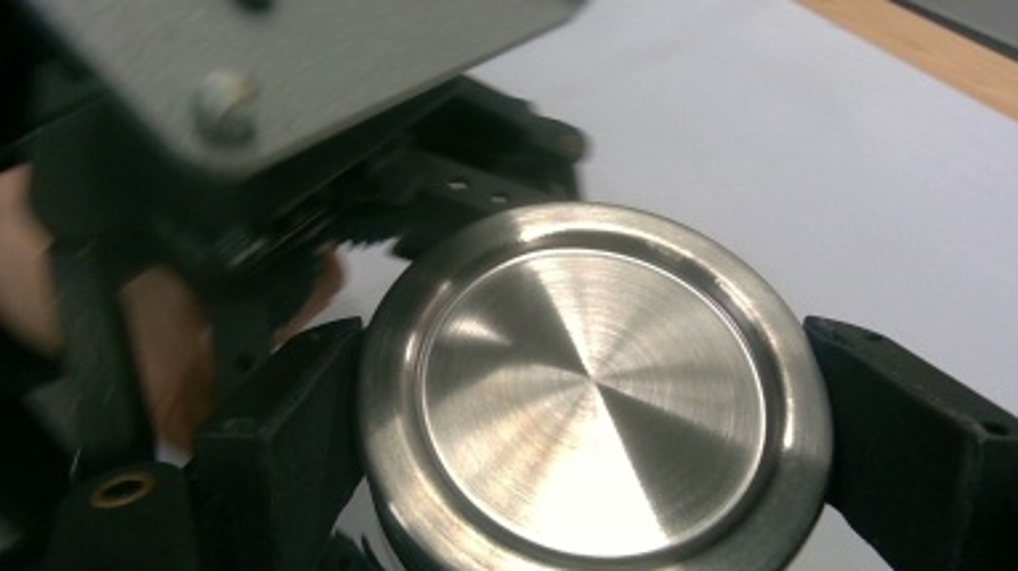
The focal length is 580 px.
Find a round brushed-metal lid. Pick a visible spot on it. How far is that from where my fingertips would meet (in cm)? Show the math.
Where the fingertips would meet: pixel (573, 351), depth ≈ 11.2 cm
Round brushed-metal lid: pixel (596, 418), depth ≈ 7.7 cm
Forward = object depth − fingertip depth = 7.7 − 11.2 = -3.5 cm
Right of the fingertips ≈ 0.0 cm
Down from the fingertips ≈ 0.7 cm
Straight-line distance = √(forward² + right² + down²) = √((-3.5)² + 0.0² + 0.7²) = 3.6 cm
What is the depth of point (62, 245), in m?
0.09
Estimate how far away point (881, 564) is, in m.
0.20
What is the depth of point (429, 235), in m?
0.13
